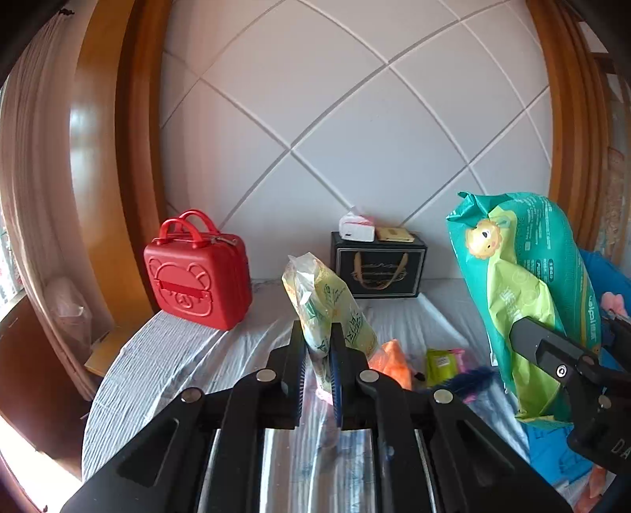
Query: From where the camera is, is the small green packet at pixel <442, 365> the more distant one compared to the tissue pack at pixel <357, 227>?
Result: Nope.
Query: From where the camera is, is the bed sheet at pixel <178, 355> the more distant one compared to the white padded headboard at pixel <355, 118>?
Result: Nope.
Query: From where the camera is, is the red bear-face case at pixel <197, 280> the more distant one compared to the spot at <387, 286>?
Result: Nope.
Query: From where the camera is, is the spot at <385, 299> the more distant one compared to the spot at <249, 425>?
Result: Yep.
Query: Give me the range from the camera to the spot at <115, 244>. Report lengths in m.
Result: Approximately 0.629 metres.
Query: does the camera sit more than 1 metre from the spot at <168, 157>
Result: Nope.
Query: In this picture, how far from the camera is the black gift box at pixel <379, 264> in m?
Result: Approximately 0.662 metres.
